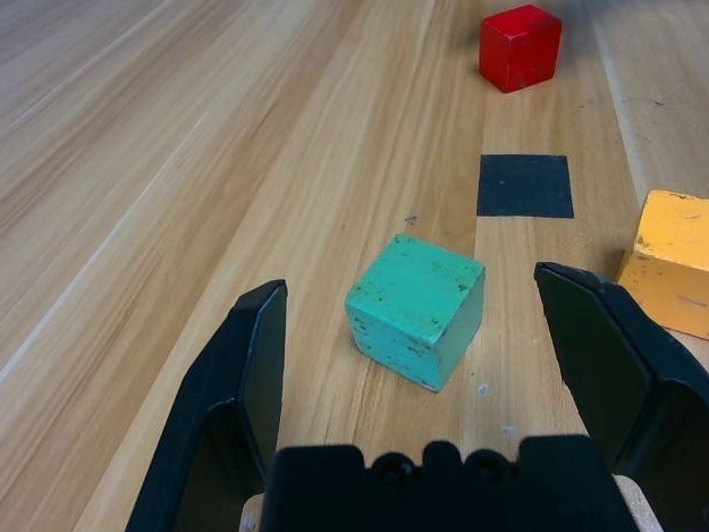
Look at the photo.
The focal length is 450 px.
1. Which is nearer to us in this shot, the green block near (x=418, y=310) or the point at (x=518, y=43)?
The green block near (x=418, y=310).
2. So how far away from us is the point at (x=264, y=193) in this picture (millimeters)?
~291 mm.
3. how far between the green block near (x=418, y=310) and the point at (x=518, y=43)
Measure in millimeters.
~219 mm.
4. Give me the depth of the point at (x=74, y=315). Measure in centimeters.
~24.7 cm.
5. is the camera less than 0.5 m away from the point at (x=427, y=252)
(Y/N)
Y.
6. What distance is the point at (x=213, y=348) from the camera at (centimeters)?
~9.0 cm.
